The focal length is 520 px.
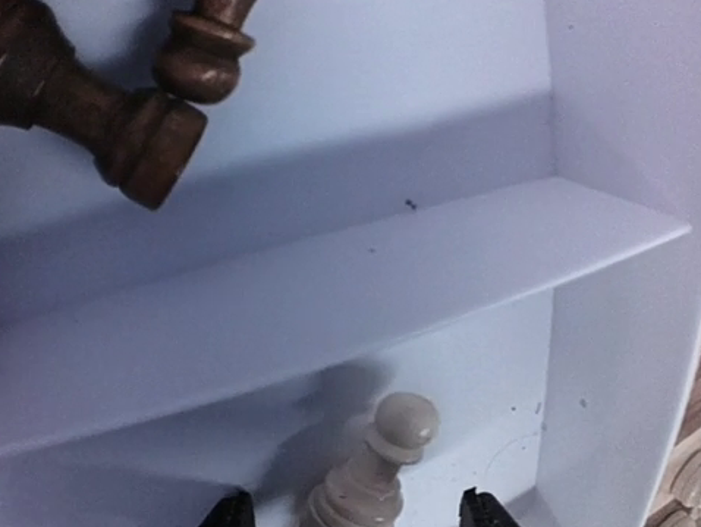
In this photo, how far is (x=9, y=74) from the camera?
0.047 metres

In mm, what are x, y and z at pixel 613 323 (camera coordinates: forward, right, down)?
(85, 47, 11)

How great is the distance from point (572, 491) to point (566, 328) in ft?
0.145

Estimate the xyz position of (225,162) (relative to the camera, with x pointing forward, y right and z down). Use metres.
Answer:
(0.071, -0.018, -0.014)

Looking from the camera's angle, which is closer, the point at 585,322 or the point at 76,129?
the point at 76,129

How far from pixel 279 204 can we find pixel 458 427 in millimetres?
62

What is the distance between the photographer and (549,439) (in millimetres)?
113

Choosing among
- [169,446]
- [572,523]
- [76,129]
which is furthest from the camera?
[572,523]

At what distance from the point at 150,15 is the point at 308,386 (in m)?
0.064

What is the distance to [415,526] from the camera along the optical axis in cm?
11.4

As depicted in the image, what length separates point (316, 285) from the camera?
67mm

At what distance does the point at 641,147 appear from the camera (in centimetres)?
6.9

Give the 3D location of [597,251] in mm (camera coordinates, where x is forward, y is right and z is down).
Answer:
(64, 33, -2)

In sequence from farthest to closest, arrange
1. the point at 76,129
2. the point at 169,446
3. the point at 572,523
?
the point at 572,523 → the point at 169,446 → the point at 76,129

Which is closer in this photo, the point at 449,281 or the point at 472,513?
the point at 449,281

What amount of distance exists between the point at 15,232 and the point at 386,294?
5.2 cm

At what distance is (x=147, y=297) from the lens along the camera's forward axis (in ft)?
0.227

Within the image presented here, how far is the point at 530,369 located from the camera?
0.106m

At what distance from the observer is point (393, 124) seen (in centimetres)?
7.8

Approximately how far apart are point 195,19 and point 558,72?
0.060 m

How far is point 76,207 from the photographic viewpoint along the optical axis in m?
0.065

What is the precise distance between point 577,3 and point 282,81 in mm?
49

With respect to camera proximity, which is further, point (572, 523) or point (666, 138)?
point (572, 523)
